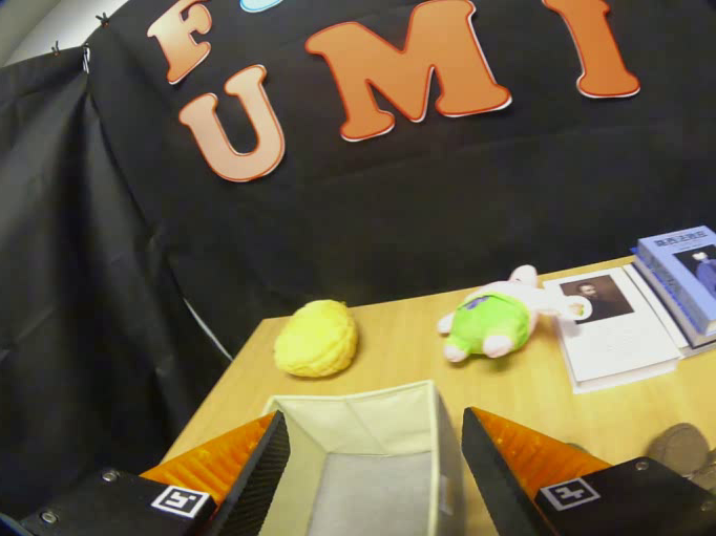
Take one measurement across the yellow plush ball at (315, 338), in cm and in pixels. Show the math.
Real size ≈ 15.1 cm
Edge pixels: (276, 338), (358, 338)
Size in the image = 358 - 276 = 82 px
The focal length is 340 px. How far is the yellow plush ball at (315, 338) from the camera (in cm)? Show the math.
Distance = focal length * real size / size in the image = 340 * 15.1 / 82 = 62.6 cm
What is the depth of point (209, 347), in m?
1.11
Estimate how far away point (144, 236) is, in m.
0.93
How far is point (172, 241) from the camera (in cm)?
98.8
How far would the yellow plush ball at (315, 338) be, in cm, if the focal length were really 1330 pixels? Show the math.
Distance = focal length * real size / size in the image = 1330 * 15.1 / 82 = 244.9 cm
